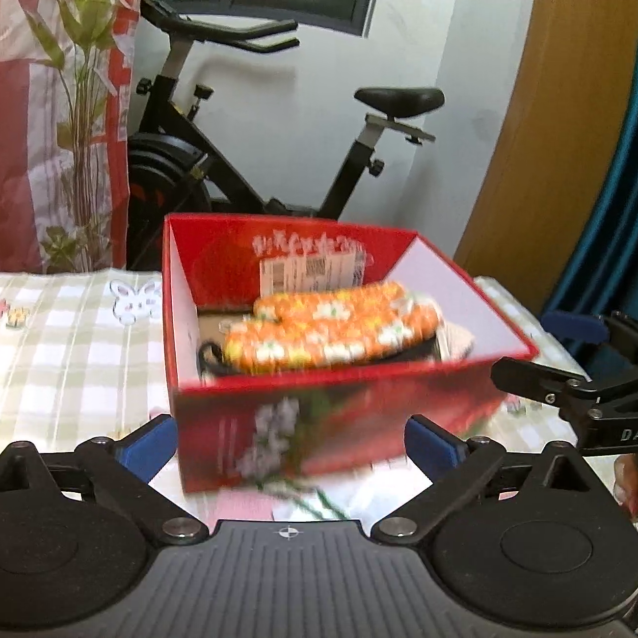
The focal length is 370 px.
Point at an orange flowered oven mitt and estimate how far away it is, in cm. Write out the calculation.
Location: (291, 331)
Opposite edges: (225, 339), (441, 314)
Apparent span = √((441 − 225)² + (339 − 314)²) = 217 px
Actual span ≈ 19.2 cm
Distance = focal length × actual span ÷ apparent span = 370 × 19.2 ÷ 217 = 32.7 cm
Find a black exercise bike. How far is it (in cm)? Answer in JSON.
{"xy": [174, 160], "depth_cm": 91.8}
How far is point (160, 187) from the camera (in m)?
0.966
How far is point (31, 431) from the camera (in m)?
0.262
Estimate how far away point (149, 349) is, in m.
0.374
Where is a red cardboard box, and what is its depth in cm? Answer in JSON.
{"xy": [343, 417], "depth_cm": 23.5}
